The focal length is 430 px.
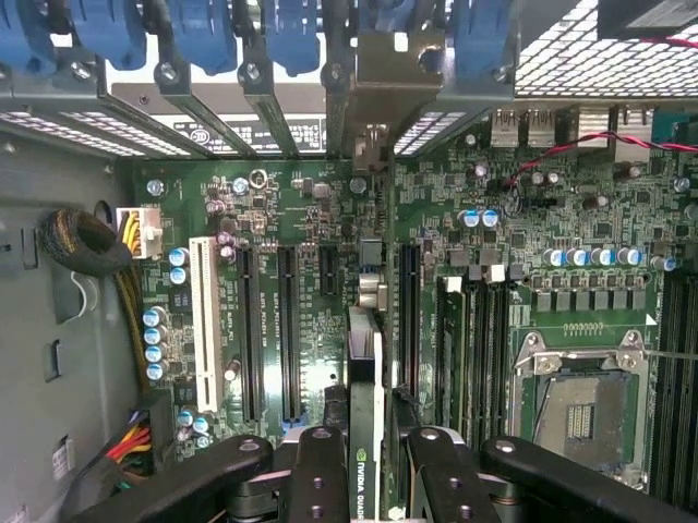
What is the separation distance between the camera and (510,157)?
0.21 m

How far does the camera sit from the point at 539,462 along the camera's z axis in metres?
0.09

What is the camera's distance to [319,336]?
0.731 feet

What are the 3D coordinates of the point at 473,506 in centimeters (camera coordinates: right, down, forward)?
(2.2, 4.2, 7.5)

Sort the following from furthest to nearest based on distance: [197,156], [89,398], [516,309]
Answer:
[516,309]
[197,156]
[89,398]

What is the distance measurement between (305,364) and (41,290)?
0.12 meters

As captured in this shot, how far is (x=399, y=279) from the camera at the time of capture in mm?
219

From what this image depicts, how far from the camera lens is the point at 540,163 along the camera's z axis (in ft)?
0.70

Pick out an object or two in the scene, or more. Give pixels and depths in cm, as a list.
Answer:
- motherboard (544, 217): 22.2 cm
- gpu (368, 418): 13.9 cm

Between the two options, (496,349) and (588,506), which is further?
(496,349)

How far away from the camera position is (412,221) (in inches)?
8.63

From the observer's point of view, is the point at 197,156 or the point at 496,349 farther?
the point at 496,349

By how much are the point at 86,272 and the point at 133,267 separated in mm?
49

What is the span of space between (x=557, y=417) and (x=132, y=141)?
246 millimetres

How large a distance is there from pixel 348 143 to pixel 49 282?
0.13 meters

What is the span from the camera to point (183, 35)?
0.09 meters

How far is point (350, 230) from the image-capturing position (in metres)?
0.22

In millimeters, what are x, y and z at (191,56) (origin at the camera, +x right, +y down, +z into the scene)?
(-35, -47, 95)
